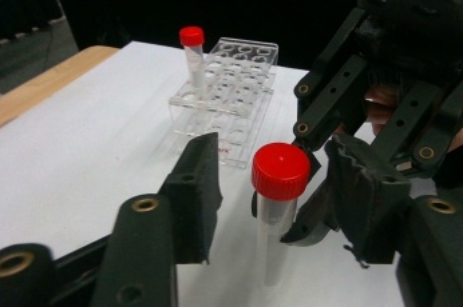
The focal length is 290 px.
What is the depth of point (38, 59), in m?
1.79
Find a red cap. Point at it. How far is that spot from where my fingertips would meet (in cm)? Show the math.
Where the fingertips would meet: pixel (272, 166), depth: about 11.4 cm
Red cap: pixel (281, 163), depth: about 10.8 cm
Ahead = object depth - fingertip depth = 10.8 - 11.4 = -0.6 cm
Right of the fingertips: about 0.3 cm
Down from the fingertips: about -0.1 cm
Straight-line distance = sqrt(ahead^2 + right^2 + down^2) = sqrt((-0.6)^2 + 0.3^2 + (-0.1)^2) = 0.7 cm
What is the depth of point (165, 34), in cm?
120.3
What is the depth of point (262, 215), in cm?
12.4
